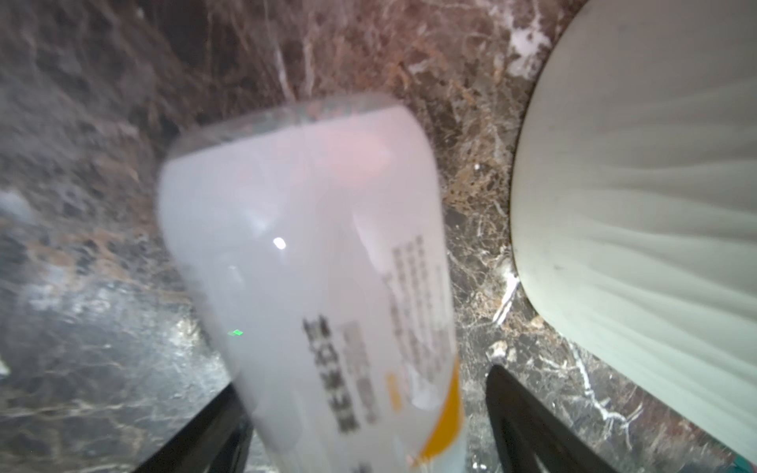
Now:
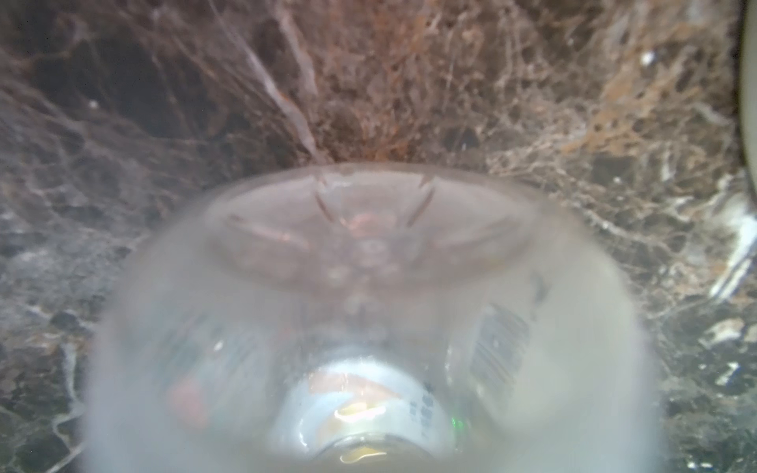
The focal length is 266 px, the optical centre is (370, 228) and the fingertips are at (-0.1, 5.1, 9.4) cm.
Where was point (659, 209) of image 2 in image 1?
[474, 253]
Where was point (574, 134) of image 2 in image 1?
[441, 190]
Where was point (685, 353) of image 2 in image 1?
[478, 361]
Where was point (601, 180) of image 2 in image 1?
[450, 223]
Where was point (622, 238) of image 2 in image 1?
[455, 264]
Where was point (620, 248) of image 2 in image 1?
[453, 271]
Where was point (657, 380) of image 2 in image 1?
[463, 379]
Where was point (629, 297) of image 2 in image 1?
[454, 308]
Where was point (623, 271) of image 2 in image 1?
[453, 288]
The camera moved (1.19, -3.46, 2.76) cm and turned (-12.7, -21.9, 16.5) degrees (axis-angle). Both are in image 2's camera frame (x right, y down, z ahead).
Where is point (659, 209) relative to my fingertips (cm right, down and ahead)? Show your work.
Same point in image 1: (474, 253)
Lens distortion: small
Corrected for the turn = (474, 253) rotated by (12.7, 21.9, -16.5) degrees = (617, 135)
Shift in y = 135 - 209 = -74 px
Pixels from centre = 135 - 228 = -93 px
Depth = (focal length * move down - pixels from centre * move ahead) / shift = (266 * (-3.46) - (-93) * 2.76) / (-74) = (-920.36 - (-256.68)) / (-74) = -663.68 / (-74) = 9.0 cm
Right of the camera = (x - centre x) * depth / focal length = (659 - 370) * 9.0 / 266 = 9.8 cm
Down from the camera = (y - centre y) * depth / focal length = (209 - 228) * 9.0 / 266 = -0.6 cm
From the fingertips = (right, down, depth) - fingertips = (9.8, -0.6, 9.0) - (-0.1, 5.1, 9.4) = (9.9, -5.7, -0.4) cm
Between the fingers? no
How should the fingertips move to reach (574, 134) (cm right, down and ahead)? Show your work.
Same point in image 1: (441, 190)
Lens distortion: small
Corrected for the turn = (441, 190) rotated by (12.7, 21.9, -16.5) degrees = (550, 70)
Shift in y = 70 - 134 = -64 px
Pixels from centre = 70 - 228 = -158 px
Depth = (focal length * move down - pixels from centre * move ahead) / shift = (266 * (-3.46) - (-158) * 2.76) / (-64) = (-920.36 - (-436.08)) / (-64) = -484.28 / (-64) = 7.6 cm
Right of the camera: about 5.8 cm
Down from the camera: about -2.5 cm
From the fingertips = (right, down, depth) - fingertips = (5.8, -2.5, 7.6) - (-0.1, 5.1, 9.4) = (5.9, -7.6, -1.8) cm
Between the fingers? no
